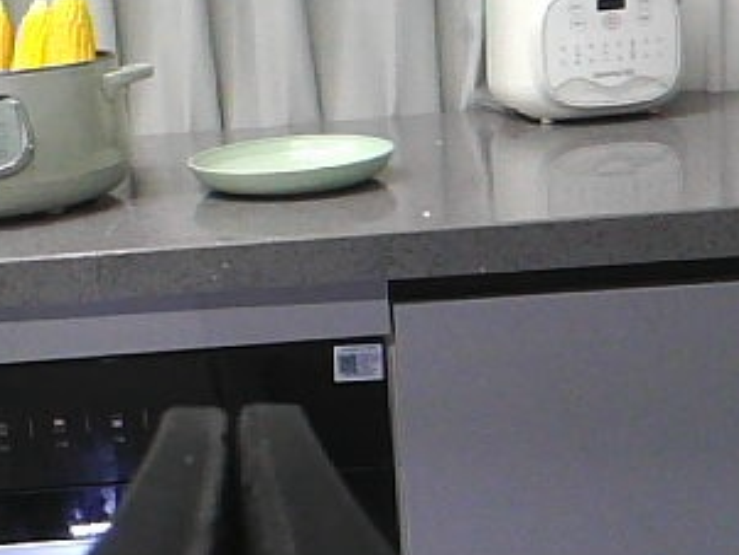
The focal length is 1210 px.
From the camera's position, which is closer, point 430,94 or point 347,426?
point 347,426

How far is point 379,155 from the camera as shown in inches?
43.59

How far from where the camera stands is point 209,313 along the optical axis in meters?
0.967

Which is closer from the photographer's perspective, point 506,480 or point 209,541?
point 209,541

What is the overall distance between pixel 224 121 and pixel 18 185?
56.8cm

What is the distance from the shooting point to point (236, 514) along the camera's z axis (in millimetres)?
102

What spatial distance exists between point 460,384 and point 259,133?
2.054 feet

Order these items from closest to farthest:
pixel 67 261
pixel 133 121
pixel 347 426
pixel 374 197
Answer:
pixel 67 261 < pixel 347 426 < pixel 374 197 < pixel 133 121

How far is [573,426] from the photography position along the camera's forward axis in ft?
3.320

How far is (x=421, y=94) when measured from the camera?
1565 mm

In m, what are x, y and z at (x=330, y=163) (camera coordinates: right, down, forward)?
(-0.038, -0.111, 1.190)

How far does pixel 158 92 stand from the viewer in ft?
5.090

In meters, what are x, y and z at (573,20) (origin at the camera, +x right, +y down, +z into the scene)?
(0.219, -0.278, 1.341)

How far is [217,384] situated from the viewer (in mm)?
986

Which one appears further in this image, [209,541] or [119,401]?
[119,401]

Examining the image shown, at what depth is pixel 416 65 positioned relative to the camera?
61.09 inches

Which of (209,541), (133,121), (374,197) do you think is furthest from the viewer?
(133,121)

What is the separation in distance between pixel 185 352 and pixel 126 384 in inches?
2.18

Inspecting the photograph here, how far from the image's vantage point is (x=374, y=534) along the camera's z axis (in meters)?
0.096

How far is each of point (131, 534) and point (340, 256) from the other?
2.829 ft

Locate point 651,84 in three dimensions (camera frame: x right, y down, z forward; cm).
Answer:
(30.7, -21.2, 137.3)

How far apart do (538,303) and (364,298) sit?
135 millimetres

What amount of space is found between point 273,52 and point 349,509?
1.473m
